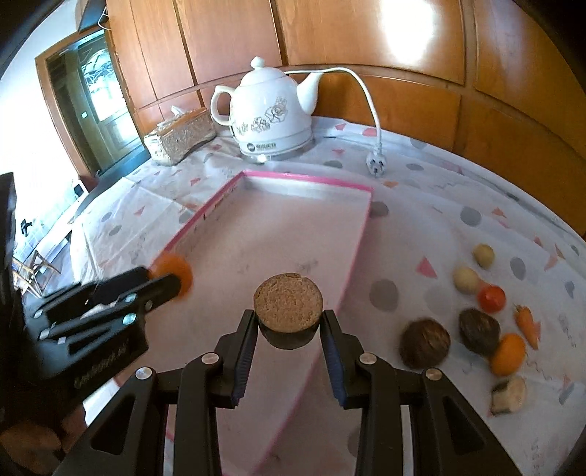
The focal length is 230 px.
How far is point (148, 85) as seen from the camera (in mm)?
676

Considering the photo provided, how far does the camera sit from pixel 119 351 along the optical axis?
72mm

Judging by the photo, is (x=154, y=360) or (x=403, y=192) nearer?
(x=154, y=360)

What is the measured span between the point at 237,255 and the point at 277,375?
13.3 centimetres

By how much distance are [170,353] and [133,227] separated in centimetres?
26.6

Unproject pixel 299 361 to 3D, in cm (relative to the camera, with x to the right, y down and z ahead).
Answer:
(0.9, 8.1, 15.8)

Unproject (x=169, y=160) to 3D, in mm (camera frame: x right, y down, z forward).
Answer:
(-293, -235, 469)

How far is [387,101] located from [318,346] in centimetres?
42.4

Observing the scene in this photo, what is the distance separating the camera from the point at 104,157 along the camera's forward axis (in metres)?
2.641

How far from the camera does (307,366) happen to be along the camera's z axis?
0.154 meters

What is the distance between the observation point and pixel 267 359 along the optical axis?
0.162 metres

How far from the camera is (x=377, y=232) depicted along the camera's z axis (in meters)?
0.232

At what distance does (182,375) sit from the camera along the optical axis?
0.213 ft

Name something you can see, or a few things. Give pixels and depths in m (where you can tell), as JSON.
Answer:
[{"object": "orange", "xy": [171, 271], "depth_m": 0.153}, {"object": "tissue box", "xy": [180, 135], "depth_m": 0.457}, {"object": "white electric kettle", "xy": [271, 117], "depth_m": 0.317}, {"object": "tomato", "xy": [492, 297]}, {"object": "carrot", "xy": [527, 323]}]

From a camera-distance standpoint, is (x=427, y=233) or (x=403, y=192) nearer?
(x=427, y=233)

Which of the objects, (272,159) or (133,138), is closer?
(272,159)

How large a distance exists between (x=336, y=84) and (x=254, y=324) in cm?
46.7

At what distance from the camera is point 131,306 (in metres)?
0.099
